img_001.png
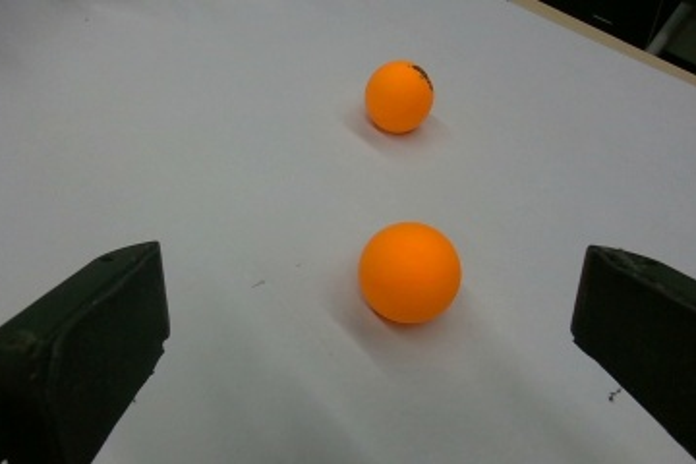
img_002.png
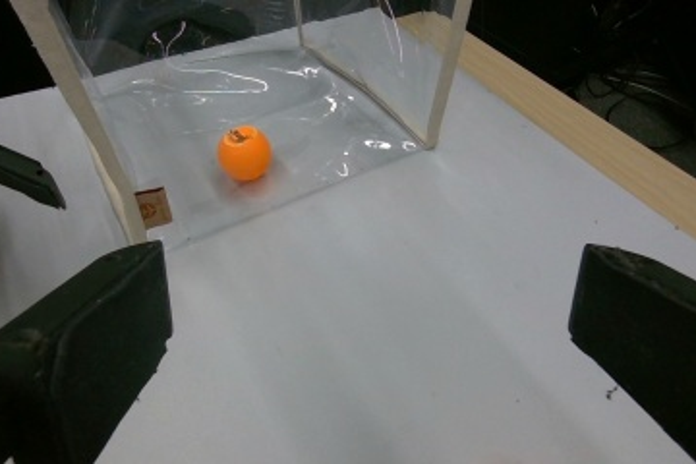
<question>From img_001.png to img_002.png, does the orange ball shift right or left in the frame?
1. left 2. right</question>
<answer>1</answer>
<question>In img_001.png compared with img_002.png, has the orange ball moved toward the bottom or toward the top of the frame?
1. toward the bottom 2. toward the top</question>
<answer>1</answer>
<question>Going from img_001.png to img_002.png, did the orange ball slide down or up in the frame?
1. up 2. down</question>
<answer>1</answer>
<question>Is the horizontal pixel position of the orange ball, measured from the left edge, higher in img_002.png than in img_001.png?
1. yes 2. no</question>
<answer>2</answer>
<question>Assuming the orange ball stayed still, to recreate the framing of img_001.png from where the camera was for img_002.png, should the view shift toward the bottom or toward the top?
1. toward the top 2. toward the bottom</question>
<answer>1</answer>
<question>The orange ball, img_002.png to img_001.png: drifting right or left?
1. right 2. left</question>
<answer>1</answer>
